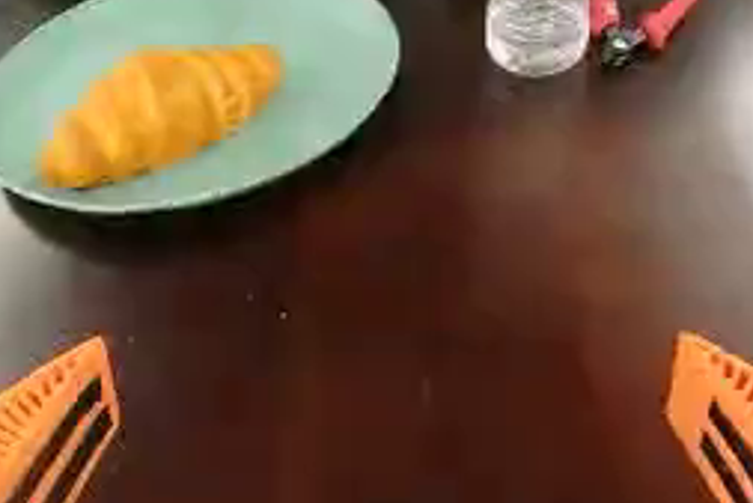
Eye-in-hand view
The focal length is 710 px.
Which side of the frame, right or left, holds the golden croissant?
left
Which way should I slide the crop box to centre the golden croissant, right or left?
left
